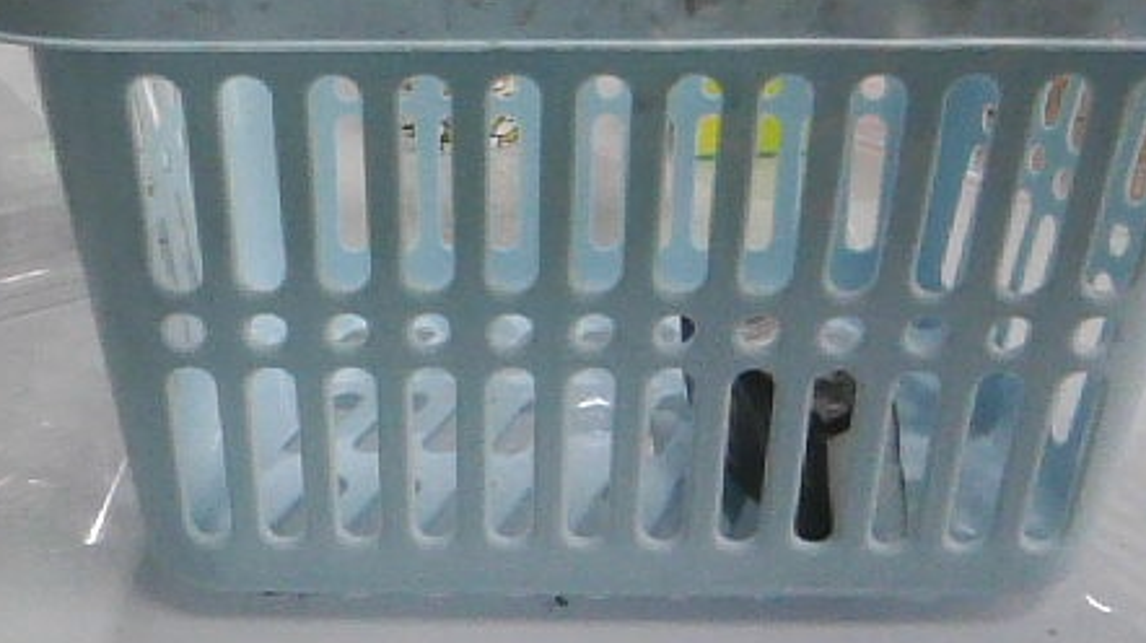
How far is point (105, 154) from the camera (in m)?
0.280
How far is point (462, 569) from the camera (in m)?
0.328
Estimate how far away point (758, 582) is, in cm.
32.9
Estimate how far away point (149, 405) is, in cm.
31.2
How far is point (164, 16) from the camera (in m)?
0.242
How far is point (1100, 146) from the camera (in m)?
0.273
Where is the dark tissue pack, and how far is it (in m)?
(812, 519), 0.326 m
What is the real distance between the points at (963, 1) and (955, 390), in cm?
10.4
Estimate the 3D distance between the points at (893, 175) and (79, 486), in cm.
26.1
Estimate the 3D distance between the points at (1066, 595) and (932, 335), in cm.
10.4
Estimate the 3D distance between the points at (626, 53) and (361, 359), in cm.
9.6
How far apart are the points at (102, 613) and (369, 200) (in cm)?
14.8
